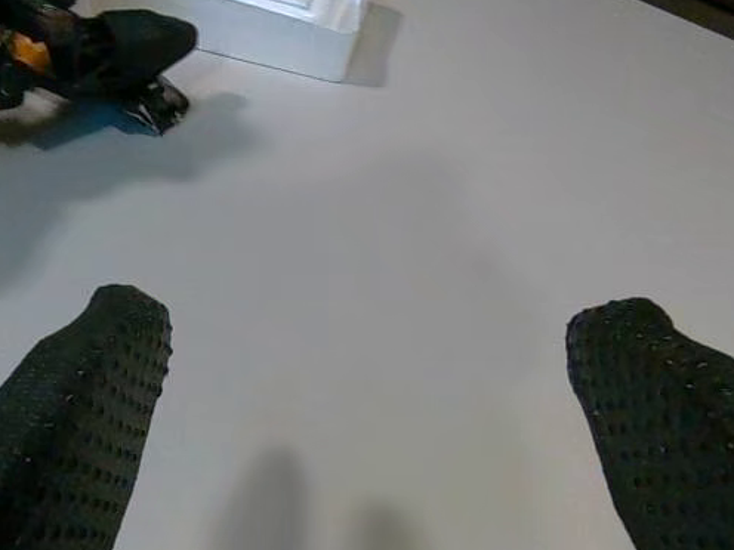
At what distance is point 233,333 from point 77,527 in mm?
139

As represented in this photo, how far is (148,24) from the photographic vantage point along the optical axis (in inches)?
9.85

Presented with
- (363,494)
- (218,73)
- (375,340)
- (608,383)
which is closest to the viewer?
(608,383)

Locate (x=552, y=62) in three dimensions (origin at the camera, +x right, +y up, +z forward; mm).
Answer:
(123, 141, 401)

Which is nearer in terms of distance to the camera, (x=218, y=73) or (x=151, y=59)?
(x=151, y=59)

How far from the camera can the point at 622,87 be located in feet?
1.299

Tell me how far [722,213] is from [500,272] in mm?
148

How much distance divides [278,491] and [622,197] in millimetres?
231

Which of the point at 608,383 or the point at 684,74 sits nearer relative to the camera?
the point at 608,383

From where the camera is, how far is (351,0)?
0.336 meters

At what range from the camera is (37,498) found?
0.193 ft

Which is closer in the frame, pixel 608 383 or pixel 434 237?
pixel 608 383

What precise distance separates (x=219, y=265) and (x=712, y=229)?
0.244m

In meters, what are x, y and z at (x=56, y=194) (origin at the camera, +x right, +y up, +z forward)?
(-0.124, 0.032, 0.230)

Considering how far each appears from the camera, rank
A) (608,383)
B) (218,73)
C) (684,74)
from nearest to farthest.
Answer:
(608,383), (218,73), (684,74)

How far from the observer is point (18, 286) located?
0.648 feet

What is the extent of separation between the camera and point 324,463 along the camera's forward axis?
181mm

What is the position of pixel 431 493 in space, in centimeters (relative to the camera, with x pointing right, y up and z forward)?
(1.9, -6.6, 18.2)

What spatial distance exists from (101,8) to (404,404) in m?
0.271

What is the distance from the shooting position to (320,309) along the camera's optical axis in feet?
0.718

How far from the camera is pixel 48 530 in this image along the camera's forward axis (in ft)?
0.196

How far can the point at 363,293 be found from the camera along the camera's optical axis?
0.229 meters

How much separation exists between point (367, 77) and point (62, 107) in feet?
0.538
